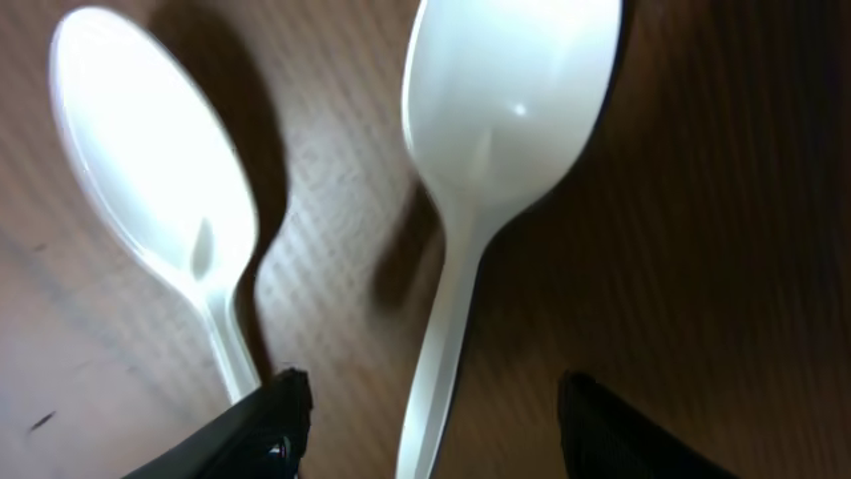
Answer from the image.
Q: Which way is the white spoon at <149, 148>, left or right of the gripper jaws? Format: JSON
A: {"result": "left"}
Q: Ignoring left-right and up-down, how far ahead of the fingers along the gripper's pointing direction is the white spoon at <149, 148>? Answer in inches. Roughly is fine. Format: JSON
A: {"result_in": 1}
